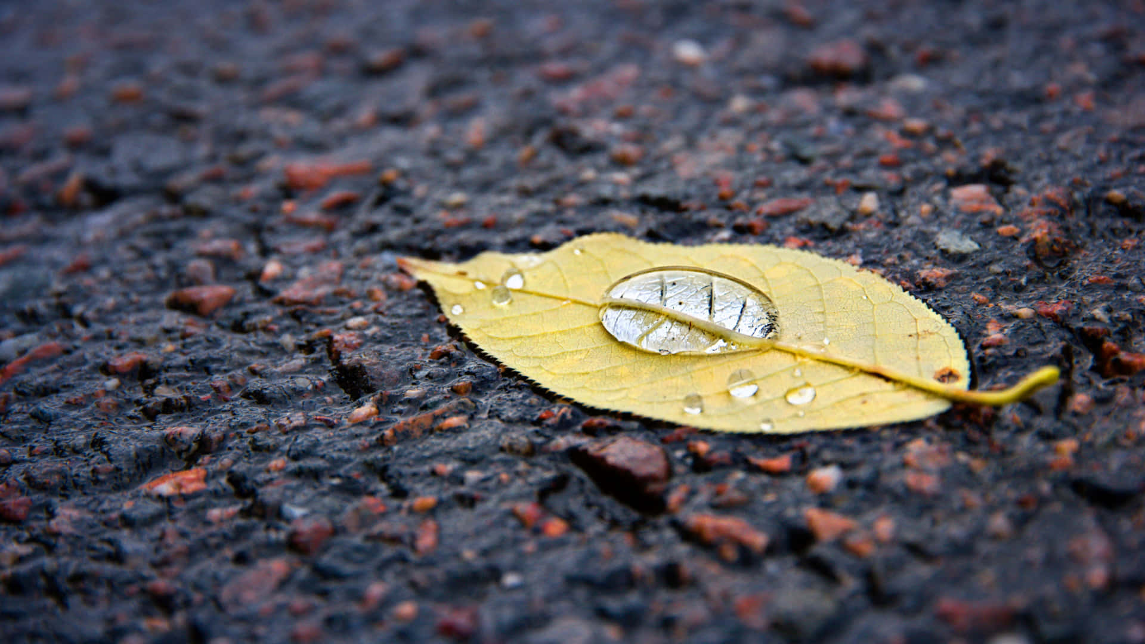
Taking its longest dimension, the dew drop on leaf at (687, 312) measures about 1.8 cm.
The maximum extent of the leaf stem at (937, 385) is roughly 2.5 cm.
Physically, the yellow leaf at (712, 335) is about 6.5 cm in length.
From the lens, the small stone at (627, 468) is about 9.0 cm away.
